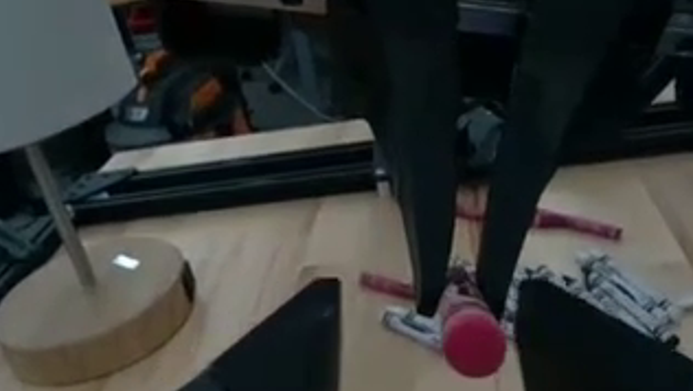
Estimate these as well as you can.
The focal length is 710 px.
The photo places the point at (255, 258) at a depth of 58.8 centimetres.
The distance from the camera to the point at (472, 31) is 17.8 centimetres.
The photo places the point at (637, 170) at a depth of 59.8 centimetres.
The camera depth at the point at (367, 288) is 51.6 centimetres.
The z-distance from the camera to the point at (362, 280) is 52.2 centimetres.
